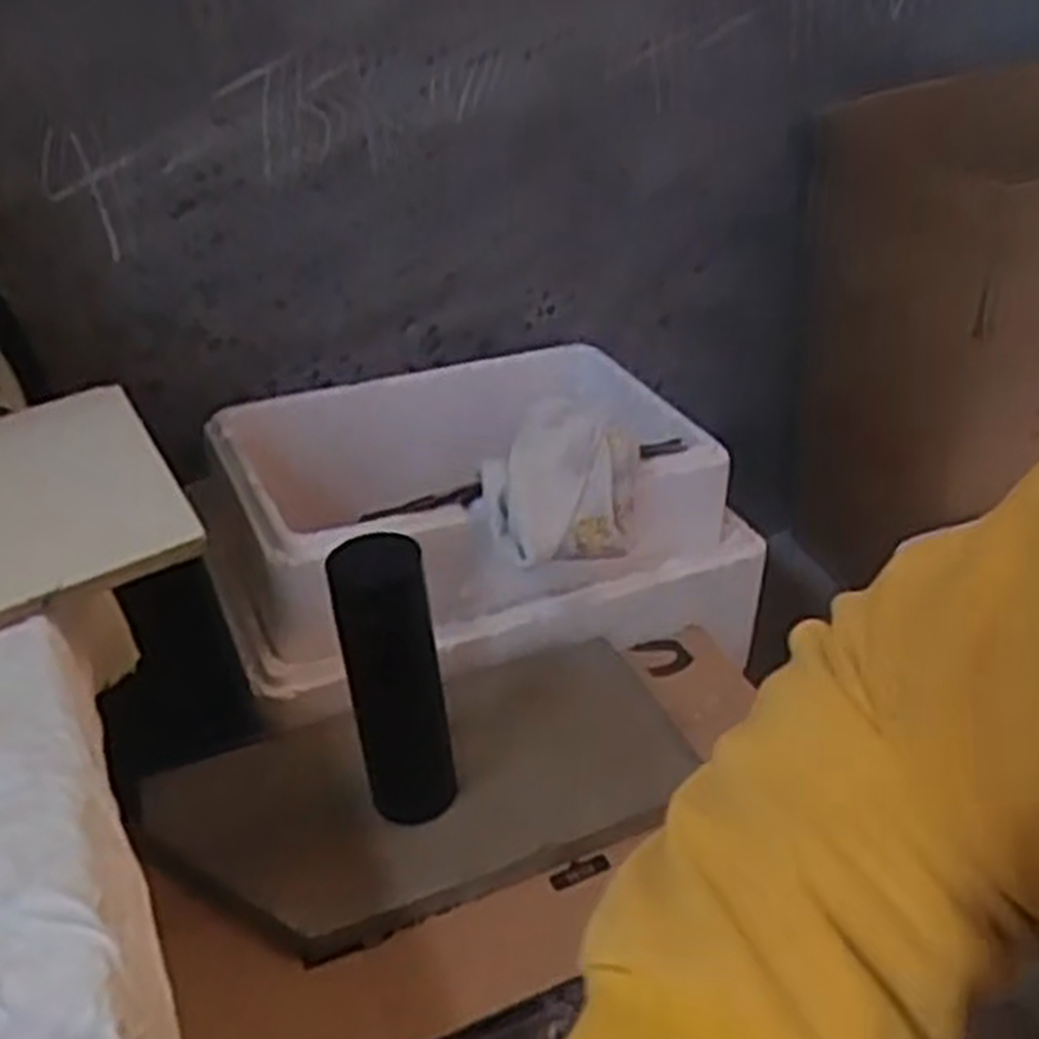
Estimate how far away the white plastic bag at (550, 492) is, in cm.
94.6
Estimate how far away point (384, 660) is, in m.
0.73
